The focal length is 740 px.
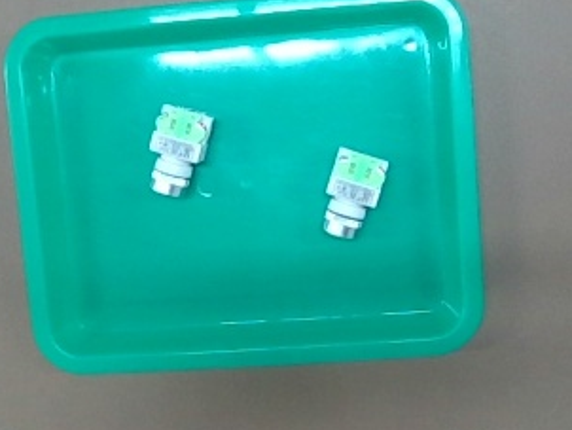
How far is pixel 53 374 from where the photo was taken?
22.96 inches

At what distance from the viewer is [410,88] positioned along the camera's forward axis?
534 mm

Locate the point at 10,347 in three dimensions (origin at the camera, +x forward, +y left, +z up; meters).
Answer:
(0.582, 0.217, -0.104)

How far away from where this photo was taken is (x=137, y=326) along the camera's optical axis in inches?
22.42

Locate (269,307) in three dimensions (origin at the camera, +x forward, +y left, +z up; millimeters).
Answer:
(563, 12, -70)

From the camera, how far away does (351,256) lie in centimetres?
55.4

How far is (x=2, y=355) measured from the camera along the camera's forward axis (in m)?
0.584

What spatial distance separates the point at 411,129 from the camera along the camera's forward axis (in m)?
0.538

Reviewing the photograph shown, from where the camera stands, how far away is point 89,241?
1.852 feet

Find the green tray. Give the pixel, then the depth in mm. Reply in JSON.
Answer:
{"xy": [241, 304], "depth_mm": 564}

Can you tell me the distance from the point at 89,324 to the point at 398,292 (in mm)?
237

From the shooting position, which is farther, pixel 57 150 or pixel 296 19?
pixel 57 150

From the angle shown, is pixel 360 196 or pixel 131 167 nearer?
pixel 360 196

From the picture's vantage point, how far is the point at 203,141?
1.705ft

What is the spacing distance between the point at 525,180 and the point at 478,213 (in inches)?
1.96

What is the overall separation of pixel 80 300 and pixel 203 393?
0.119 meters

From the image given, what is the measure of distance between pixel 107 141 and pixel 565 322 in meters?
0.369
